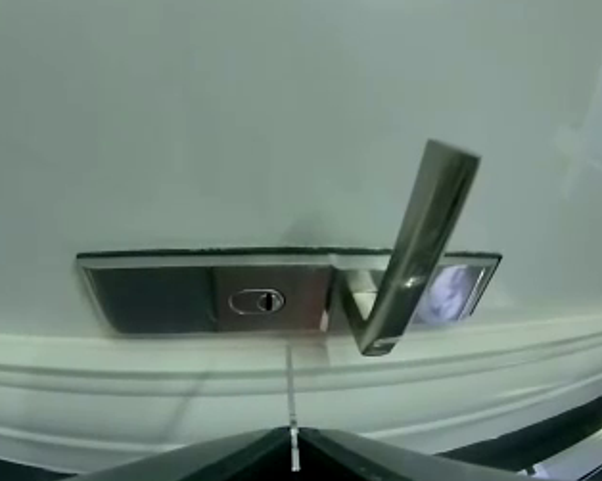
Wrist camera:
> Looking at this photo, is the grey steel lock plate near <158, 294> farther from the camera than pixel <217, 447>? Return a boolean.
true
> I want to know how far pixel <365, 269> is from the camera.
0.197 meters, roughly.
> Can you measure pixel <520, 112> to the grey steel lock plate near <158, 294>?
Approximately 0.271 meters.
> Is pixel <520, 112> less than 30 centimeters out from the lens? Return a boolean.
true
